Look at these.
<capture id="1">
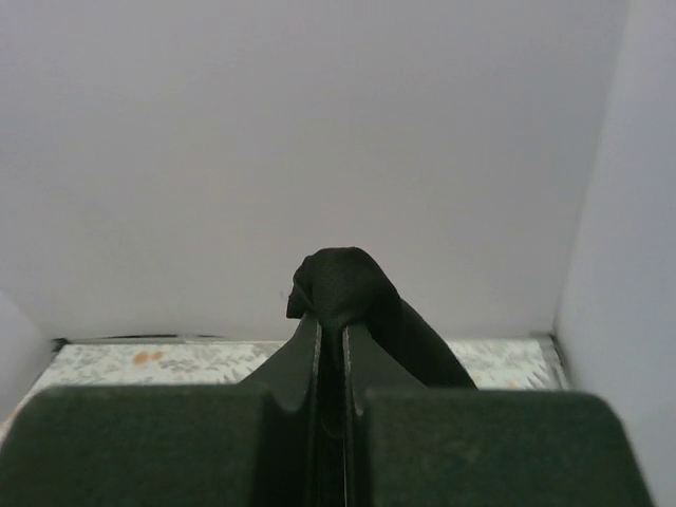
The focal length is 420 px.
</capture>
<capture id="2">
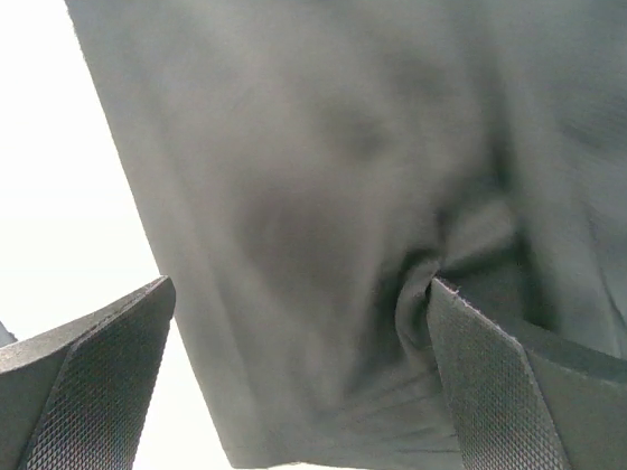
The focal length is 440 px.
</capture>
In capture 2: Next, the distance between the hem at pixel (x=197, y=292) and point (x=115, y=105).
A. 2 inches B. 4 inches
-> B.
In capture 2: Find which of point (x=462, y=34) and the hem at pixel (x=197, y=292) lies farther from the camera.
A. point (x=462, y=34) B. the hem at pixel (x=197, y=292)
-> B.
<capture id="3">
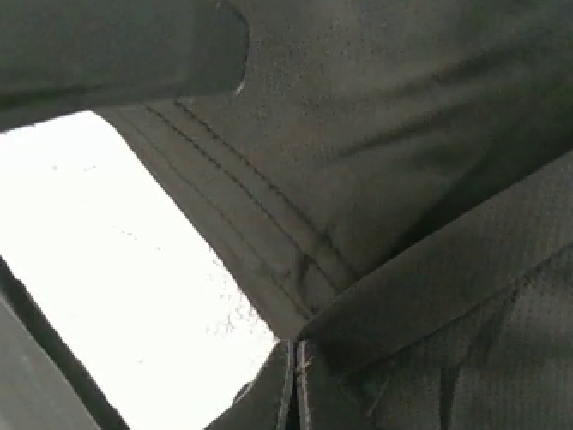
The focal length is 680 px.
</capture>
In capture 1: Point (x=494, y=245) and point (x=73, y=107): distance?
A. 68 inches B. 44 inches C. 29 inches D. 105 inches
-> C.
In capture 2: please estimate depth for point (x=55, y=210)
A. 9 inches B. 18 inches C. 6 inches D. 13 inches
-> A.
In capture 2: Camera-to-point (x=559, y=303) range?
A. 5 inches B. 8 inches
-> A.
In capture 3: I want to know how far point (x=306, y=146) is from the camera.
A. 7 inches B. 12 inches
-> A.
